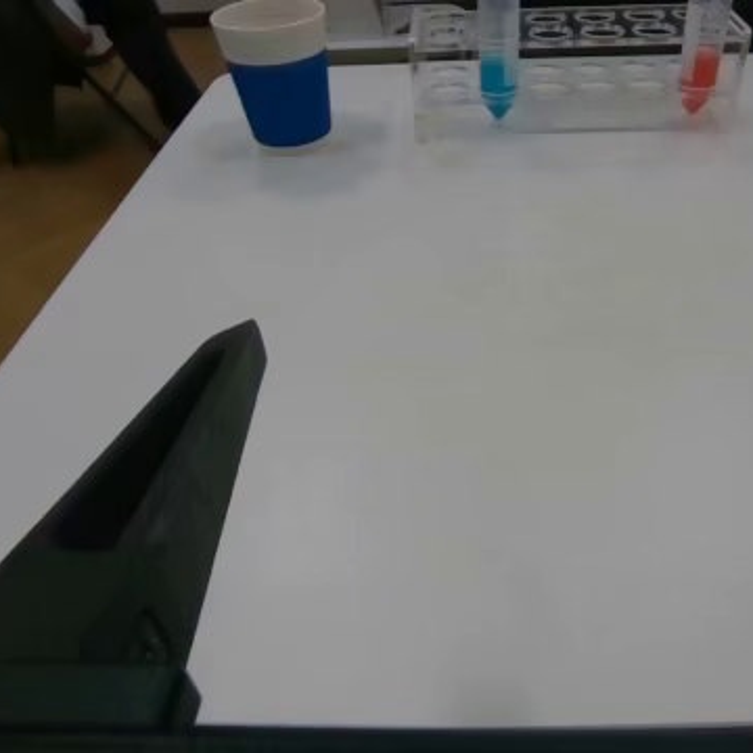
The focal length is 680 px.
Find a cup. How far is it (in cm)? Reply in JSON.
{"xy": [268, 30], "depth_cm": 43.0}
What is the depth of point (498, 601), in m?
0.241
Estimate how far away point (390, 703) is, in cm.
21.7
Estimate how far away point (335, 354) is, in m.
0.338
